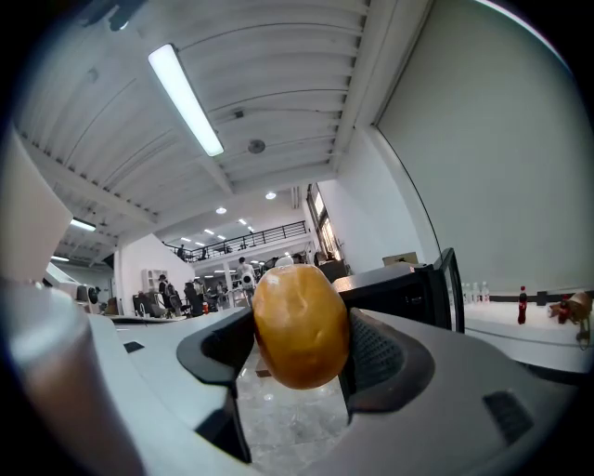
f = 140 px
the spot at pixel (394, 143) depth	1.35m.
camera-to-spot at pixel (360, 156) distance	1.79m.
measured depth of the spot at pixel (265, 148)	1.97m.
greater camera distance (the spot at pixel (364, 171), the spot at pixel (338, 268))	The spot at pixel (338, 268).
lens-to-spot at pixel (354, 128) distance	1.70m.
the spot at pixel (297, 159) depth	2.43m.
